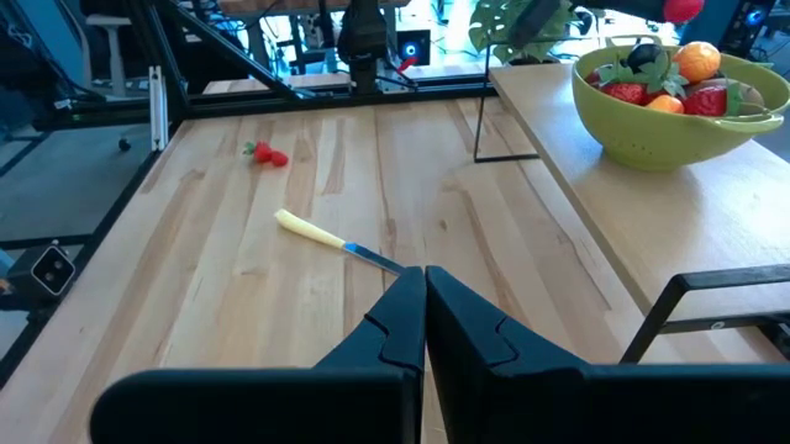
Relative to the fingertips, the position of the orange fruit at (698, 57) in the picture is higher.
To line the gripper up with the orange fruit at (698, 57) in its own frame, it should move 8.4 in to the right and 2.6 in up.
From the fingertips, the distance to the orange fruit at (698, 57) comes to 12.2 in.
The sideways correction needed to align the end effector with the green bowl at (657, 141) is 7.1 in to the right.
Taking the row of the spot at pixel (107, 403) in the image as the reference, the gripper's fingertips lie above it.
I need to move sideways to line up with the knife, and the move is 5.4 in to the left.
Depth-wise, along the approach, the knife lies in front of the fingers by 15.1 in.
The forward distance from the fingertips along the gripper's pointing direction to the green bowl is 7.6 in.
